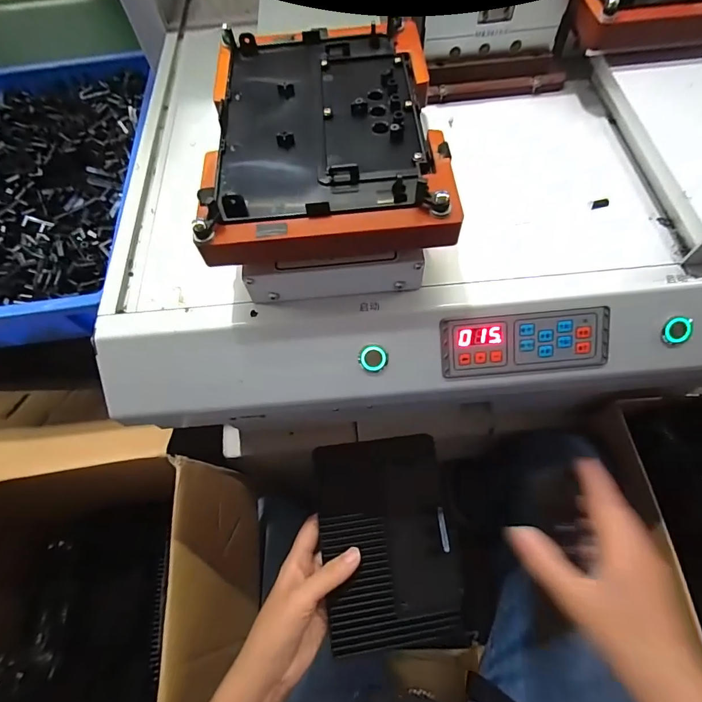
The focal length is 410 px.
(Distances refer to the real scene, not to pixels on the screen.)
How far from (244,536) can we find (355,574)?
0.732 ft

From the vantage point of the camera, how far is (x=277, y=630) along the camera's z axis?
343mm

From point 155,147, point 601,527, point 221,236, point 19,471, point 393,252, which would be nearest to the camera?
point 221,236

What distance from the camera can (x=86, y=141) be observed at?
1.779 ft

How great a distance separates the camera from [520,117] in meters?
0.38

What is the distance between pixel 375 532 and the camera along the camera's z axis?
0.41 metres

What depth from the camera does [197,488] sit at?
0.48m

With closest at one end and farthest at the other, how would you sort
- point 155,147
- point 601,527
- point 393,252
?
point 393,252 → point 601,527 → point 155,147

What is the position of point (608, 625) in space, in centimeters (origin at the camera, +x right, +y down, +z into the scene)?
(17.0, 18.2, 27.4)

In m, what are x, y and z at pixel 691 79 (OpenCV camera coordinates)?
(0.270, -0.215, 0.329)

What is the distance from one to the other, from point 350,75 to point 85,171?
39.5 centimetres

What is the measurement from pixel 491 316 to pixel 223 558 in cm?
42.6

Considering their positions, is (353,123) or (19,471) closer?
(353,123)

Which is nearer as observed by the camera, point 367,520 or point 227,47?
point 227,47

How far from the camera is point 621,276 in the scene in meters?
0.29

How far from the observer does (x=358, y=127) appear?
11.27 inches

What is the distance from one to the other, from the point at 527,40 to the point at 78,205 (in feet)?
1.75

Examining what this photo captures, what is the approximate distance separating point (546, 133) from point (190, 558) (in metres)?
0.54

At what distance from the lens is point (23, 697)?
0.60 m

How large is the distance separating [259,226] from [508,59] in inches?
12.18

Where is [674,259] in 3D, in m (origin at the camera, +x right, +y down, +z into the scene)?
(0.230, -0.065, 0.294)

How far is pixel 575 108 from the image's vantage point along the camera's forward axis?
1.218 feet

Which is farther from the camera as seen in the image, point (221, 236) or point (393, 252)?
point (393, 252)
